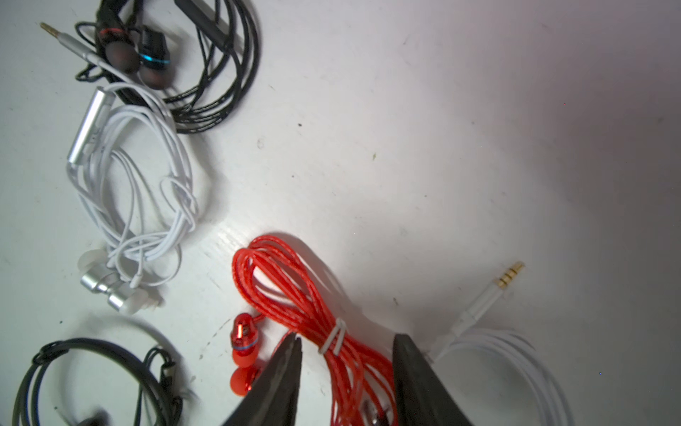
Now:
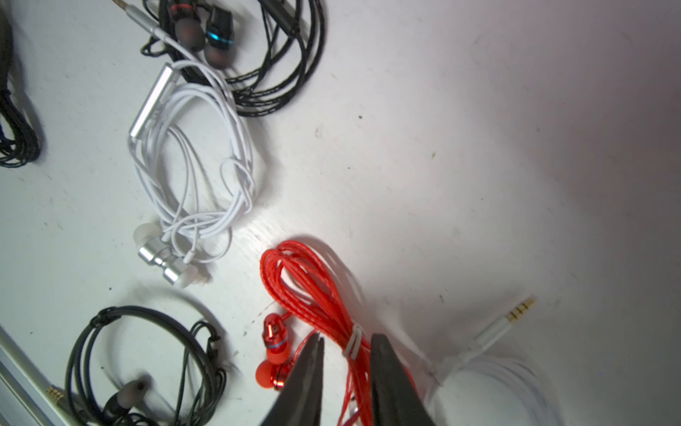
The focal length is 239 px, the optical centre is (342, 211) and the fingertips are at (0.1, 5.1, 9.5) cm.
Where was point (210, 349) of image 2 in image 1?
[163, 377]
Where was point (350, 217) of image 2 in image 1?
[298, 225]
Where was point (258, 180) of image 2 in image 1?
[203, 196]
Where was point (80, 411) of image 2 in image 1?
out of view
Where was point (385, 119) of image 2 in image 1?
[324, 125]
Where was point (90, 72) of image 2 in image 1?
[33, 102]
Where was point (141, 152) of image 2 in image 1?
[83, 177]
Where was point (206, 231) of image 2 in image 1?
[152, 253]
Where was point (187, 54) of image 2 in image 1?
[122, 76]
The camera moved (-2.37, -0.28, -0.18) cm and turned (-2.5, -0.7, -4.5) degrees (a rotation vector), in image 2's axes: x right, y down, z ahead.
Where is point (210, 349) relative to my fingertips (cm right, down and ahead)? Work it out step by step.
In image 1: (163, 377)
Lens distortion: small
With the camera's turn undone = (163, 377) rotated by (2.5, 0.7, 4.5) degrees = (161, 347)
Disparity in x = 161 − 210 = -49 px
Pixels from centre = 161 − 342 = -181 px
Depth = (focal length × move right − pixels from centre × move ahead) ÷ disparity = (239 × (-2.37) − (-181) × (-0.18)) ÷ (-49) = (-566.43 − 32.58) ÷ (-49) = -599.01 ÷ (-49) = 12.2 cm
Right of the camera ≈ -6.8 cm
Down from the camera ≈ 6.6 cm
Offset = (right, down, depth) − fingertips = (-6.8, 6.6, 12.2) − (0.1, 5.1, 9.5) = (-6.9, 1.5, 2.7) cm
Would the fingertips close on that exact spot? no
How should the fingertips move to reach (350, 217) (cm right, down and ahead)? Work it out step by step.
In image 1: (298, 225)
Lens distortion: small
With the camera's turn undone = (298, 225) rotated by (2.5, 0.7, 4.5) degrees = (301, 211)
Disparity in x = 301 − 350 = -49 px
Pixels from centre = 301 − 342 = -41 px
Depth = (focal length × move right − pixels from centre × move ahead) ÷ disparity = (239 × (-2.37) − (-41) × (-0.18)) ÷ (-49) = (-566.43 − 7.38) ÷ (-49) = -573.81 ÷ (-49) = 11.7 cm
Right of the camera = (x − centre x) × depth ÷ focal length = (350 − 342) × 11.7 ÷ 239 = 0.4 cm
Down from the camera = (y − centre y) × depth ÷ focal length = (217 − 211) × 11.7 ÷ 239 = 0.3 cm
Offset = (right, down, depth) − fingertips = (0.4, 0.3, 11.7) − (0.1, 5.1, 9.5) = (0.3, -4.8, 2.2) cm
Would the fingertips close on that exact spot? no
